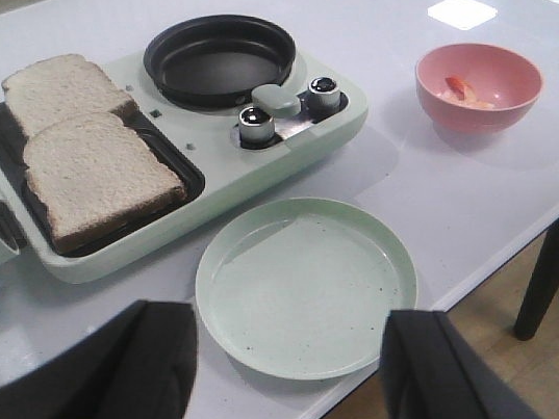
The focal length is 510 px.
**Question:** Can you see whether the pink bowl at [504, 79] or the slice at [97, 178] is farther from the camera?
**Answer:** The pink bowl is farther.

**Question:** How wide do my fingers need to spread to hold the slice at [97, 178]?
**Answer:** Just about 98 mm.

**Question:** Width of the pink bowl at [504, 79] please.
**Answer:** The pink bowl at [504, 79]: about 132 mm.

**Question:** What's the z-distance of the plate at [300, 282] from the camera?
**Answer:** 446 mm or so.

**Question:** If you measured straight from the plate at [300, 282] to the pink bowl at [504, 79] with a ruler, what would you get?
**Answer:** Best guess: 357 mm.

